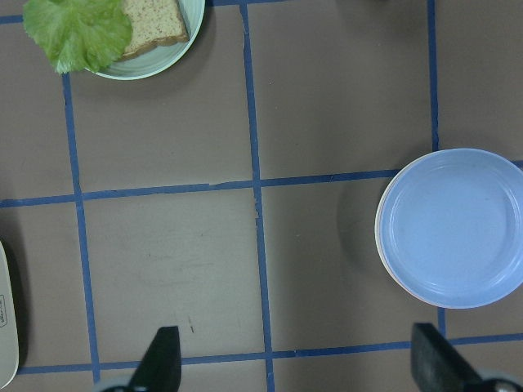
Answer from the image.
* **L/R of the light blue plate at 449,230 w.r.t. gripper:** right
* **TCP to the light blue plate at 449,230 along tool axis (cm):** 35
